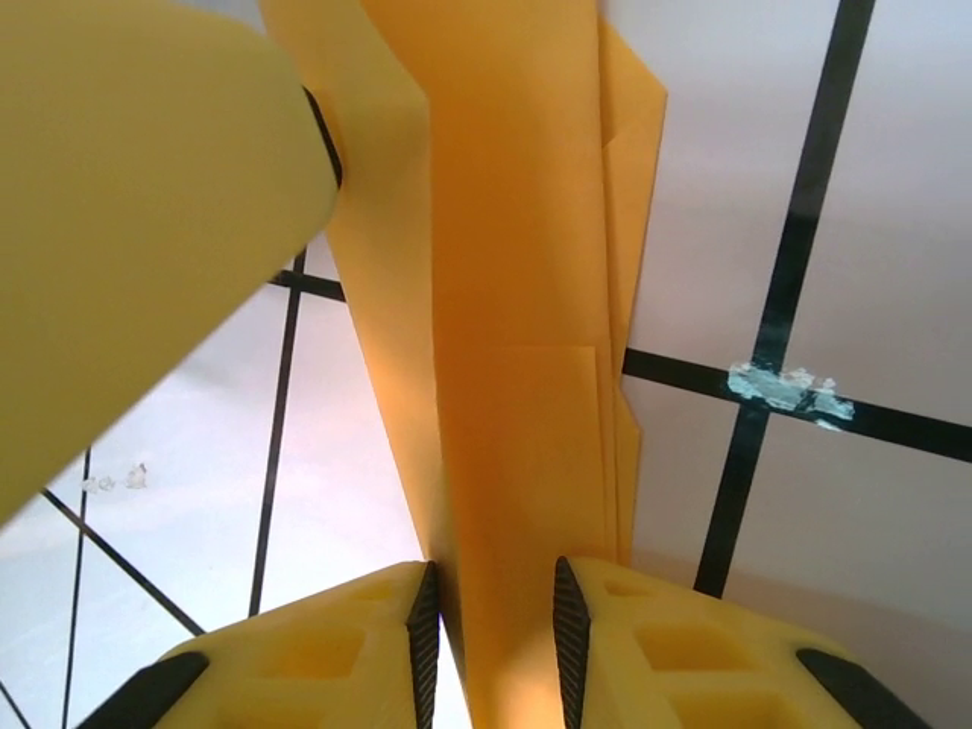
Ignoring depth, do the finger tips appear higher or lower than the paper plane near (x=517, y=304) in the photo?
lower
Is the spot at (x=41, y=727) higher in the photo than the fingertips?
no
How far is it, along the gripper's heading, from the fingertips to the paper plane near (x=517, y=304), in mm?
20 mm
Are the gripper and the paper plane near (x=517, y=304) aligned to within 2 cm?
no
